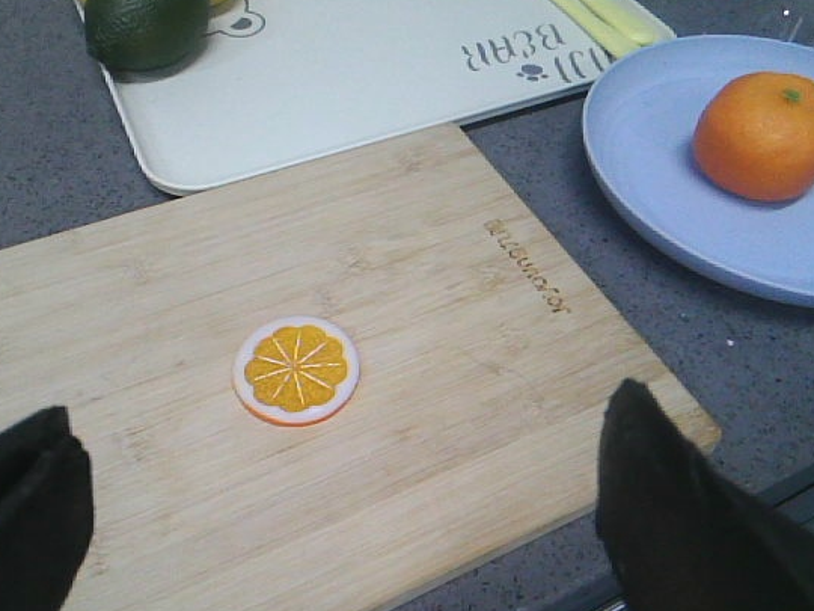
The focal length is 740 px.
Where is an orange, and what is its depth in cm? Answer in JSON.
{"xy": [766, 139], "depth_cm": 39.0}
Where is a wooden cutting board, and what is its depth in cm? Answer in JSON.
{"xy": [250, 536], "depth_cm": 28.9}
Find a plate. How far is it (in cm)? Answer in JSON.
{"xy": [780, 252], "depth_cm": 39.4}
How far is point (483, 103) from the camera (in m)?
0.485
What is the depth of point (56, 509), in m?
0.090
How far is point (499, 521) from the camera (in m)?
0.297
